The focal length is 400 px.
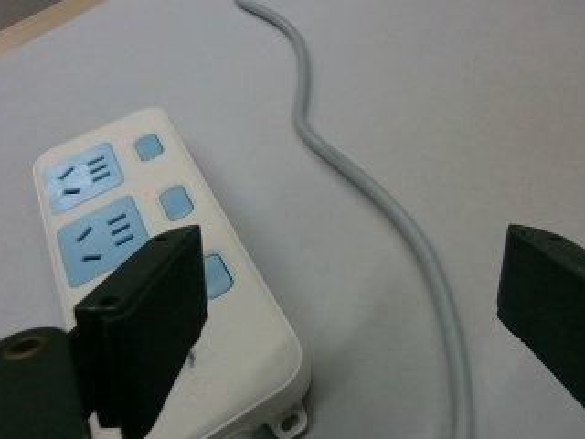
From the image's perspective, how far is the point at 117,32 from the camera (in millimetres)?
335

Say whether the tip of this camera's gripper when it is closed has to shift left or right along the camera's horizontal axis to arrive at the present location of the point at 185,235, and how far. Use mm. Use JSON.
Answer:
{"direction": "left", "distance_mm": 43}

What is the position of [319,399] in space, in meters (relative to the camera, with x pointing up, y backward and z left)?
(-0.069, -0.150, -0.010)

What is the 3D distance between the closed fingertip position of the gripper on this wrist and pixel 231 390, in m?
0.065

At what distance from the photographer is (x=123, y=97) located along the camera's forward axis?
28.1 centimetres

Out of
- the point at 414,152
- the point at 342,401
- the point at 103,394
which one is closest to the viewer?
the point at 103,394

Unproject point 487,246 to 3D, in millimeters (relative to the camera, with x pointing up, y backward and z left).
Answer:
(-12, -176, -90)

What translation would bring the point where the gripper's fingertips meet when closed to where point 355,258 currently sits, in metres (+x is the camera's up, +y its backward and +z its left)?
(-0.011, -0.070, -0.011)

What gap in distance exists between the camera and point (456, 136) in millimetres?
217

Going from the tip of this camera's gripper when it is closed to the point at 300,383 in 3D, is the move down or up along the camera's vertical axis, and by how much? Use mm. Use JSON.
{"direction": "down", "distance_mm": 48}

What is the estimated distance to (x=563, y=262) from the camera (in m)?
0.073

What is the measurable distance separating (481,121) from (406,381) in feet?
0.503

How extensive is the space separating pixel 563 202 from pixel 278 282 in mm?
143

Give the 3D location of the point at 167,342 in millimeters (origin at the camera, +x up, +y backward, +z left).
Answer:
(-24, -80, 24)

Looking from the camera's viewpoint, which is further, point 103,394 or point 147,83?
point 147,83

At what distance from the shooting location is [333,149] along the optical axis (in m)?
0.218

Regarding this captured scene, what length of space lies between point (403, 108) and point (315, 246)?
0.108 metres

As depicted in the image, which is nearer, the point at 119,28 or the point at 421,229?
the point at 421,229

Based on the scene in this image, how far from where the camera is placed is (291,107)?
251 mm

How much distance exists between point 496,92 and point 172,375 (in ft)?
0.784

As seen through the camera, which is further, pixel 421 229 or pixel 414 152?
pixel 414 152

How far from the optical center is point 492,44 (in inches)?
10.25

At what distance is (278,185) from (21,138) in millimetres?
182

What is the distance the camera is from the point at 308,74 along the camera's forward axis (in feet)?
0.869

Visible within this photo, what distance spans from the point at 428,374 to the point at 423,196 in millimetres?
87

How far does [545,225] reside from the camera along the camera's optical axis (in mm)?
177

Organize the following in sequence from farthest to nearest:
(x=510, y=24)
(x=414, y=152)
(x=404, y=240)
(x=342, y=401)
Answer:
(x=510, y=24) > (x=414, y=152) > (x=404, y=240) > (x=342, y=401)
